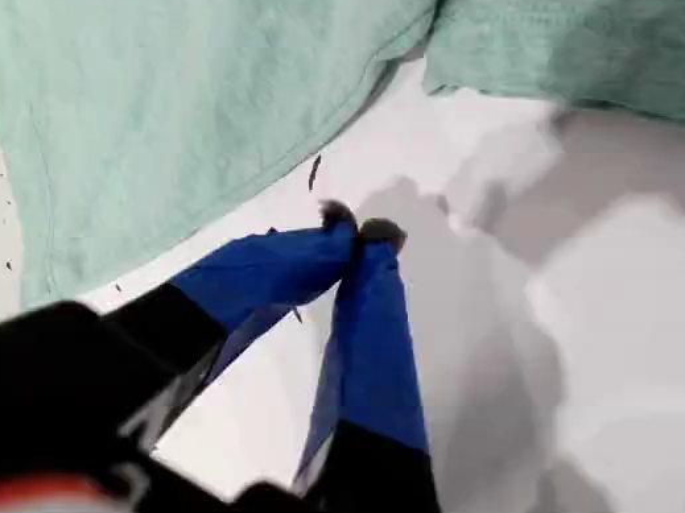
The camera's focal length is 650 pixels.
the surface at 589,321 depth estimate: 0.175 m
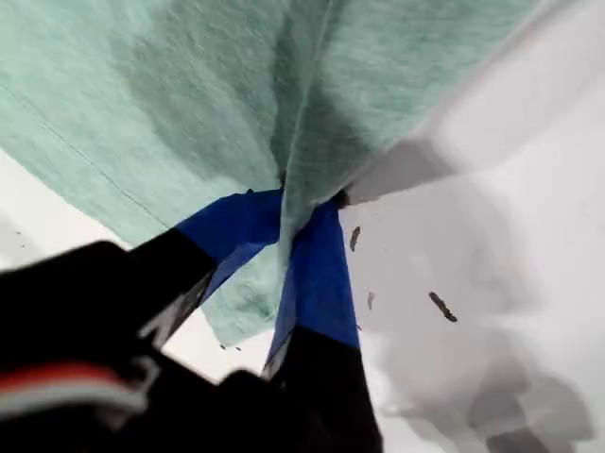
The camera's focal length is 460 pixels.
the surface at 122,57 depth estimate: 0.144 m
